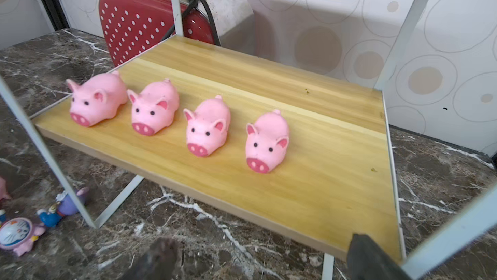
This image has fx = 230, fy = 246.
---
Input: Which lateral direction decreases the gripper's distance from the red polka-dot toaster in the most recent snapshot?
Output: left
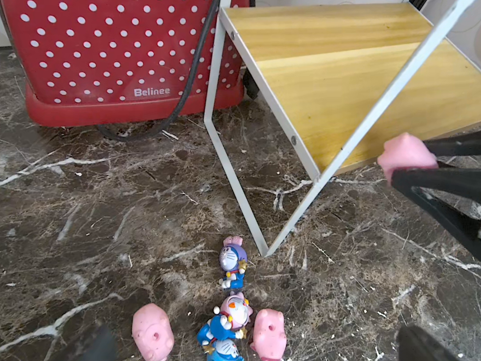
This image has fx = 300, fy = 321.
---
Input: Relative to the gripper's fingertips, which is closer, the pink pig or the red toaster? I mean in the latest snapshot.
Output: the pink pig
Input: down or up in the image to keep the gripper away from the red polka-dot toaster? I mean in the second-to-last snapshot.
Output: down
